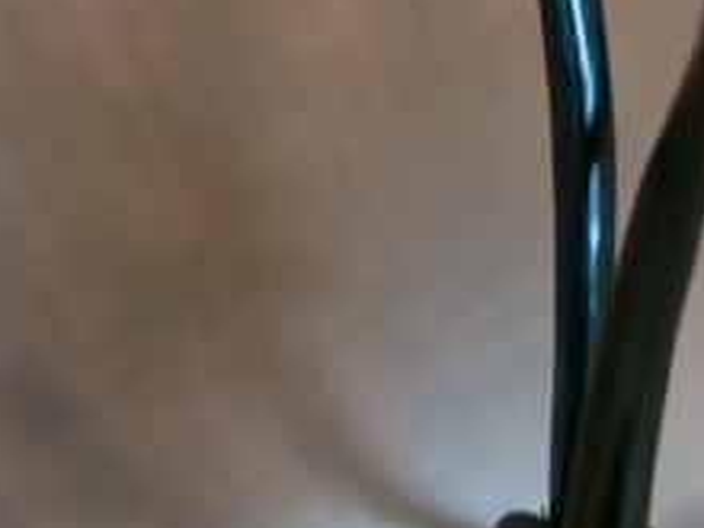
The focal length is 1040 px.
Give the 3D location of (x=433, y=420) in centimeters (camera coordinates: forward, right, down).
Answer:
(17.9, 1.4, 2.6)

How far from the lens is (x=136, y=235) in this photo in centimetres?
17.0

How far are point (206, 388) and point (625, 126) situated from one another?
8.5cm

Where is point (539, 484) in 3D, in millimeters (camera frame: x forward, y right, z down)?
(182, 33, 39)

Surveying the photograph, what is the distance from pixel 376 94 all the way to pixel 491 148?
22 millimetres

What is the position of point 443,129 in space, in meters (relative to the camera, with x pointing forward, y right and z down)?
(0.179, 0.016, -0.023)

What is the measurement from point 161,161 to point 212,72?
16mm

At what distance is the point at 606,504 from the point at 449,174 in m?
0.112

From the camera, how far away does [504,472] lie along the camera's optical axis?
0.593ft

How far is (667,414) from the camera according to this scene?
187 millimetres

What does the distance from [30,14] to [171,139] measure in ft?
0.088

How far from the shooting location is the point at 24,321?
16.7cm

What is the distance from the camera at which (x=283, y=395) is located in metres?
0.174

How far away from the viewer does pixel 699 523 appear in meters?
0.189

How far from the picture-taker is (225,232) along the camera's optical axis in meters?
0.172

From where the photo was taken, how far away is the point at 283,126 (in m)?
0.174

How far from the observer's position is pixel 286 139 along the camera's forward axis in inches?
6.86
